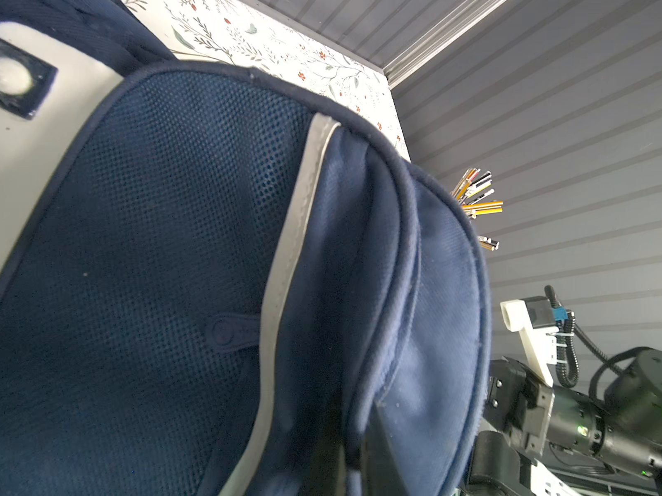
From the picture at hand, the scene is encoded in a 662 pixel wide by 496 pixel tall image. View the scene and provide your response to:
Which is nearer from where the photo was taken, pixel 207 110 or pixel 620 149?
pixel 207 110

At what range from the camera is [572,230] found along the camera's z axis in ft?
1.740

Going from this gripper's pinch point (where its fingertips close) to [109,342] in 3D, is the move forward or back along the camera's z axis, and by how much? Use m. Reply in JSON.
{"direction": "forward", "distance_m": 0.023}

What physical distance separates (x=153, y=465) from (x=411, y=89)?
0.812 meters

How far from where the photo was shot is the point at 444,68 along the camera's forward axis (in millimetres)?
649

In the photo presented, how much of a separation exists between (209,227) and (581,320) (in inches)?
28.71

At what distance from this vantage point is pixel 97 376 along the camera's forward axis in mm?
117

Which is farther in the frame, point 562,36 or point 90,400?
point 562,36

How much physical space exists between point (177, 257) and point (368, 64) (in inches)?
27.70

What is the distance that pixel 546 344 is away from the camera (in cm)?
28.0

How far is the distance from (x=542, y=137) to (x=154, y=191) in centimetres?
68.6

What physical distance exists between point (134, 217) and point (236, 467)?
9.5 cm

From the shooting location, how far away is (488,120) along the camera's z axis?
60.2 centimetres

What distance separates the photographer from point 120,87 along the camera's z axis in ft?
0.394

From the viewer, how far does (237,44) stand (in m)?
0.395

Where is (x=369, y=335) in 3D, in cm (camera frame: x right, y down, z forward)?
(1.1, 2.3, 7.7)

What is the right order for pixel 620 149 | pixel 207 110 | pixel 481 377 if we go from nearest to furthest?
1. pixel 481 377
2. pixel 207 110
3. pixel 620 149

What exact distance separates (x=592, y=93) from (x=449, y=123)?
10.44 inches

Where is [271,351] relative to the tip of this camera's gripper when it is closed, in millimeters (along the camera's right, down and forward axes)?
(-26, -18, 3)

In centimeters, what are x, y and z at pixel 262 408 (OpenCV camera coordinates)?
(-2.3, 5.0, 9.6)

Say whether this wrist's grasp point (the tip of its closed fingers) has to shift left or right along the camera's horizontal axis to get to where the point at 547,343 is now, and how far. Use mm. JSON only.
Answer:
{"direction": "right", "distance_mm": 224}

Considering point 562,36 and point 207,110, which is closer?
point 207,110

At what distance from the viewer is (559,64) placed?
1.650 feet

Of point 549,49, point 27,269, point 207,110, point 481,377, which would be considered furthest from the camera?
point 549,49

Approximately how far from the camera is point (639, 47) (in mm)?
429

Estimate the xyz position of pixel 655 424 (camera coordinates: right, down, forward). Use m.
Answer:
(0.279, 0.142, 0.220)

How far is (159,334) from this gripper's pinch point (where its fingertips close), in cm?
7.7
